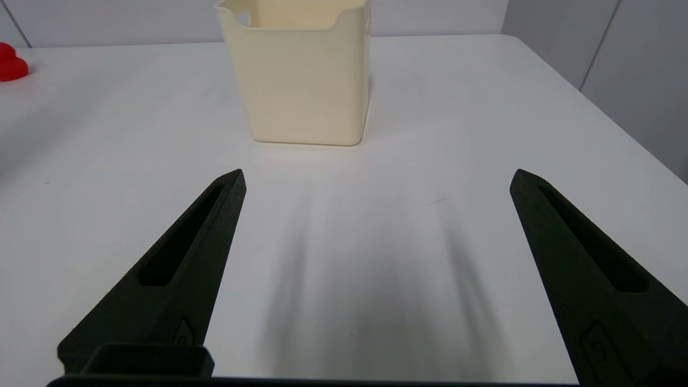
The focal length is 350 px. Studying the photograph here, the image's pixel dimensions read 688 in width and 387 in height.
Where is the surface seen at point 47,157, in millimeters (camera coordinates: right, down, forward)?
(-306, -56, 380)

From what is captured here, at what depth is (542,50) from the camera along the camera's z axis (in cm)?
53.8

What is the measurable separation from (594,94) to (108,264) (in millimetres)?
655

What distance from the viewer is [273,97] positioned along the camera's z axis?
1.088 feet

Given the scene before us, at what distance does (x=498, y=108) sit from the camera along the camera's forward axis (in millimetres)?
407

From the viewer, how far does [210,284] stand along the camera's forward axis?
10.2cm

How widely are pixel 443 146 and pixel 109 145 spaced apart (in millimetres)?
373

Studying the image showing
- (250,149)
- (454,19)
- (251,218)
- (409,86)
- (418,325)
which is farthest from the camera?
(454,19)

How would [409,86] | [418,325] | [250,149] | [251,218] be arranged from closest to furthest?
[418,325] → [251,218] → [250,149] → [409,86]

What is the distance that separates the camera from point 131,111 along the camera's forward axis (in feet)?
1.48

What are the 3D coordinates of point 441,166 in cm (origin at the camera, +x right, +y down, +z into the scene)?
(12.4, -3.7, 33.2)

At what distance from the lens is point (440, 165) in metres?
0.33

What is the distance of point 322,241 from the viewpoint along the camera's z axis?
27.4 cm

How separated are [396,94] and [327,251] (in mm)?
270

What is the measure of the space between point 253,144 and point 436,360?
274 millimetres

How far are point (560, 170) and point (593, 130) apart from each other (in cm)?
9.8

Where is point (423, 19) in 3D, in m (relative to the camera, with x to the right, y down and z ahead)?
(0.193, -0.325, 0.587)

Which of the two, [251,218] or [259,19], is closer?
[251,218]

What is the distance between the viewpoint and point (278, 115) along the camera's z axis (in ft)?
1.13

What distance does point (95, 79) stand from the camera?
540mm

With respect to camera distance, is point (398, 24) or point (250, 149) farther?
point (398, 24)

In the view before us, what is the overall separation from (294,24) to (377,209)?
24.9 centimetres

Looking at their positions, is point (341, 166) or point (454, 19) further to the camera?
point (454, 19)
